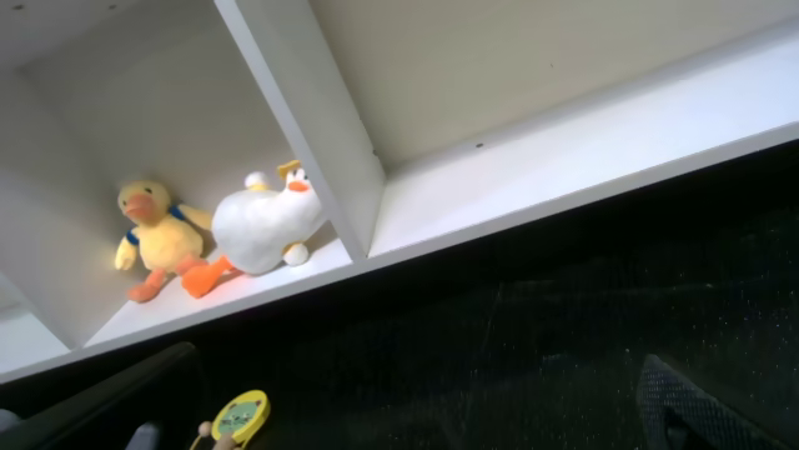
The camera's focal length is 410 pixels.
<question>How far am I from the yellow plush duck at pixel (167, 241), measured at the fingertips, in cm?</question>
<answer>42.9</answer>
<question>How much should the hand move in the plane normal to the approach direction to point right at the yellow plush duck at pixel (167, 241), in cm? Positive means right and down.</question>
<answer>-25.8, 15.0</answer>
